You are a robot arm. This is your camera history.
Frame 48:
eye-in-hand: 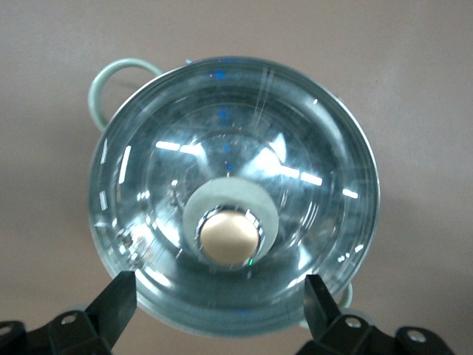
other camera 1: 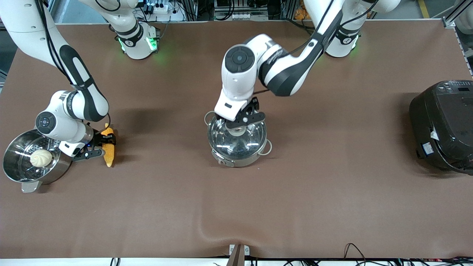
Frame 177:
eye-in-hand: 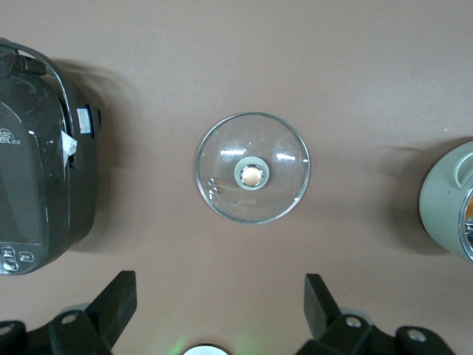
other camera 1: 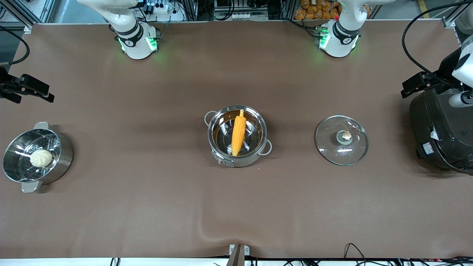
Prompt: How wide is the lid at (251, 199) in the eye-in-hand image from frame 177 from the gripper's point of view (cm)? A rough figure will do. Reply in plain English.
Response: 24 centimetres or so.

